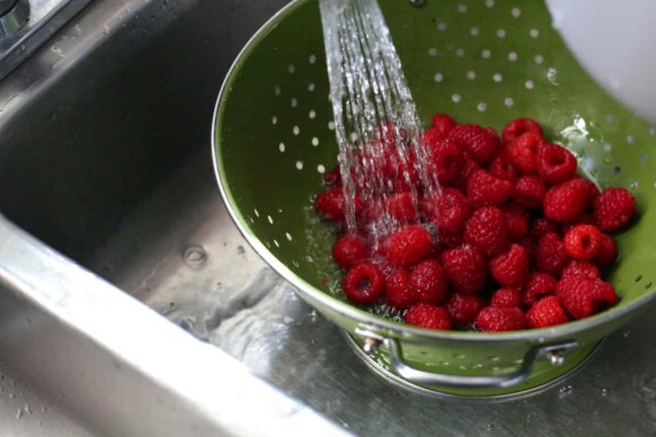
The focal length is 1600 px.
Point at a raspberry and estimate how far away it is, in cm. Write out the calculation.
Location: (585, 295)
Edges: (556, 292), (616, 298)
Apparent span = √((616 - 556)² + (298 - 292)²) = 60 px
Physical span ≈ 2.9 cm
Distance from the camera = focal length · physical span / apparent span = 1600 · 2.9 / 60 = 77.3 cm
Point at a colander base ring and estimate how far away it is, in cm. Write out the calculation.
Location: (473, 395)
Edges: (350, 348), (580, 368)
Apparent span = √((580 - 350)² + (368 - 348)²) = 231 px
Physical span ≈ 11.5 cm
Distance from the camera = focal length · physical span / apparent span = 1600 · 11.5 / 231 = 79.7 cm
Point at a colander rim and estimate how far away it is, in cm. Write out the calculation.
Location: (398, 326)
Edges: (229, 71), (586, 330)
Apparent span = √((586 - 229)² + (330 - 71)²) = 441 px
Physical span ≈ 19.2 cm
Distance from the camera = focal length · physical span / apparent span = 1600 · 19.2 / 441 = 69.7 cm
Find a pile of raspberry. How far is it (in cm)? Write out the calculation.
Location: (488, 234)
Edges: (334, 254), (630, 219)
Apparent span = √((630 - 334)² + (254 - 219)²) = 298 px
Physical span ≈ 15.3 cm
Distance from the camera = focal length · physical span / apparent span = 1600 · 15.3 / 298 = 82.1 cm
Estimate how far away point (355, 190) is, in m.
0.840
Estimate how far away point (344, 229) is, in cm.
84.2
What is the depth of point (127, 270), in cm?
85.8
